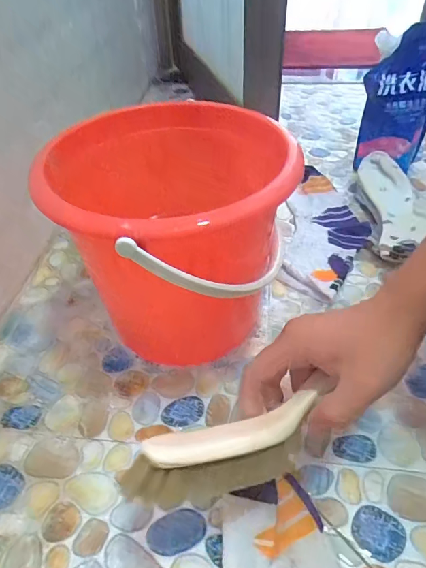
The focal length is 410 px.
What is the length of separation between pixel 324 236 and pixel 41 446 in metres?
0.414

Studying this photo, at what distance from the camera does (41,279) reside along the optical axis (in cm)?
52.1

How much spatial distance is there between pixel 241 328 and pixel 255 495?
17.0cm

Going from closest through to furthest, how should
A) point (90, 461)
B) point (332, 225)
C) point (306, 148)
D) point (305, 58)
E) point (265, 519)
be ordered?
point (265, 519), point (90, 461), point (332, 225), point (306, 148), point (305, 58)

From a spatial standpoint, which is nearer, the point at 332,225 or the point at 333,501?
the point at 333,501

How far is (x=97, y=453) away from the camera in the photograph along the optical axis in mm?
350

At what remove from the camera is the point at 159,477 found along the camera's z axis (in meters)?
0.231

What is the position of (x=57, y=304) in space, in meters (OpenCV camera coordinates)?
(-0.183, 0.024, 0.484)

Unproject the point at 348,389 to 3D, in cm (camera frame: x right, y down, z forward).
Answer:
(8.7, 6.7, 26.2)

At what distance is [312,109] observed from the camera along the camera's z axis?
2.908 ft

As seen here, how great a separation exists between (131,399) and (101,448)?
0.167 ft

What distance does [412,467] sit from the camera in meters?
0.338

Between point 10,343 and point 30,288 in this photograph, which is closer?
point 10,343

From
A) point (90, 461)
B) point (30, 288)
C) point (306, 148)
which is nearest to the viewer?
point (90, 461)

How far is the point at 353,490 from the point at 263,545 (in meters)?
0.086

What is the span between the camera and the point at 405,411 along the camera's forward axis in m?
0.372

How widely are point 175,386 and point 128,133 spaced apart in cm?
25.5

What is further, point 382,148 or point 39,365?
point 382,148

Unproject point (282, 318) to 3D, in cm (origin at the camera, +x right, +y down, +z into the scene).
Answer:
(7.7, 3.8, 45.2)

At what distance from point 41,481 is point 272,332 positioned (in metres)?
0.251

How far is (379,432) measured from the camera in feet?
1.175

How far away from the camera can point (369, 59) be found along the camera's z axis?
3.580 feet

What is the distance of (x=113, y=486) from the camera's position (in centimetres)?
33.0
